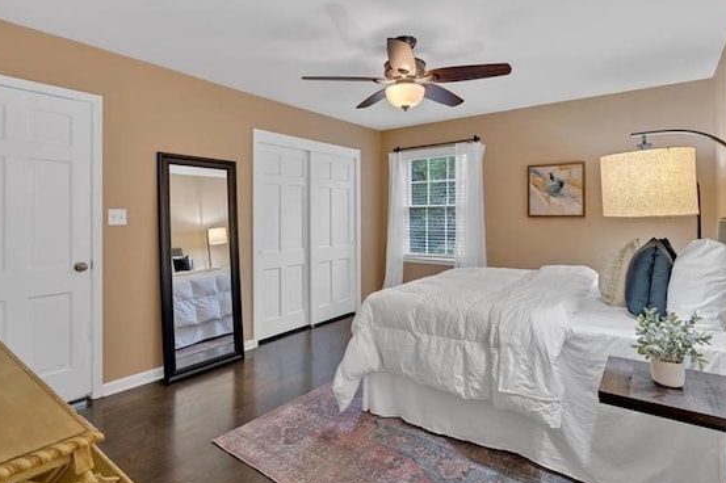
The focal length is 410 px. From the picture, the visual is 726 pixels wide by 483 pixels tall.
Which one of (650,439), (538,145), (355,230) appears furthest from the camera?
(355,230)

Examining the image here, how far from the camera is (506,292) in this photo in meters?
2.59

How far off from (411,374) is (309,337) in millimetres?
2232

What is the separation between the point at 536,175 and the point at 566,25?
2030mm

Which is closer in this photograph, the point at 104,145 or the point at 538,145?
the point at 104,145

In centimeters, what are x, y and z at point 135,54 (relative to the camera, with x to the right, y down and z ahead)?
(-169, -140, 311)

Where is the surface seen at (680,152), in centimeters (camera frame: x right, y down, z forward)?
(157, -44, 193)

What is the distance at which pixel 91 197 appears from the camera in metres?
2.98

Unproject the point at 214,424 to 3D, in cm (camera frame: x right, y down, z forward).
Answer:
(-92, 114, 262)

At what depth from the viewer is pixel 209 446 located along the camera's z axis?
236 cm

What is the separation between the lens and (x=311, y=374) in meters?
3.41

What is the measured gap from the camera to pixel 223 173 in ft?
12.5

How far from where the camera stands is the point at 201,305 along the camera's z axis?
368cm

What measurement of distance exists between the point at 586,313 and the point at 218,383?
8.77 feet

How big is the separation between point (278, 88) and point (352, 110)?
1.02m

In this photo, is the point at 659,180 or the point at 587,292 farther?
the point at 587,292

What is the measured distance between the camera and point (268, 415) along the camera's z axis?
107 inches

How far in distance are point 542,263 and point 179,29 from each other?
394cm

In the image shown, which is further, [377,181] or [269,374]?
[377,181]

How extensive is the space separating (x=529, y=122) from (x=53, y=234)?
4.40m

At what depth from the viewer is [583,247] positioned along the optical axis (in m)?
4.12

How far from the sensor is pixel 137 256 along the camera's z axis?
3.27 m

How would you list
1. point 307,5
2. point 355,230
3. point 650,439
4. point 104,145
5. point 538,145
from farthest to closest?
point 355,230, point 538,145, point 104,145, point 307,5, point 650,439
